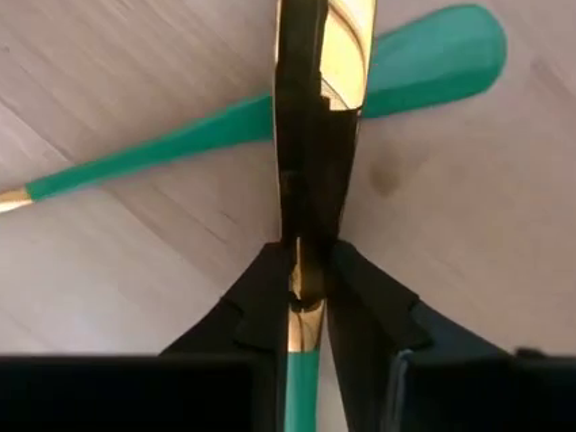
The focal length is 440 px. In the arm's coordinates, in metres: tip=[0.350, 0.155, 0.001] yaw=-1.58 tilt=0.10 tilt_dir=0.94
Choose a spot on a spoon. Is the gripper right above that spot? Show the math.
Spoon: pixel (0, 202)
Going straight down, the gripper lands at: (310, 250)
Gap right in the image ≈ -0.078 m
Gap up in the image ≈ 0.012 m
Image right, in the arm's axes = (cos(yaw), sin(yaw)) = (cos(-1.58), sin(-1.58)) = (-0.009, -1.000)
Image up, in the arm's axes = (-sin(yaw), cos(yaw)) = (1.000, -0.009)
Move = gap right · image right + gap up · image up = -0.078 · (-0.009, -1.000) + 0.012 · (1.000, -0.009) = (0.013, 0.078) m
New position = tip + move = (0.350, 0.155) + (0.013, 0.078) = (0.363, 0.233) m
Distance to move = √(0.013² + 0.078²) = 0.079 m
Lined up (within 0.02 m)? 0.079 ≥ 0.02, so no
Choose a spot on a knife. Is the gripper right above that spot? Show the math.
Knife: pixel (320, 26)
Going straight down, the gripper lands at: (310, 250)
Gap right in the image ≈ 0.001 m
Gap up in the image ≈ 0.054 m
Image right, in the arm's axes = (cos(yaw), sin(yaw)) = (cos(-1.58), sin(-1.58)) = (-0.009, -1.000)
Image up, in the arm's axes = (-sin(yaw), cos(yaw)) = (1.000, -0.009)
Move = gap right · image right + gap up · image up = 0.001 · (-0.009, -1.000) + 0.054 · (1.000, -0.009) = (0.054, -0.001) m
New position = tip + move = (0.350, 0.155) + (0.054, -0.001) = (0.404, 0.154) m
Distance to move = √(0.054² + (-0.001)²) = 0.054 m
Lined up (within 0.02 m)? 0.054 ≥ 0.02, so no
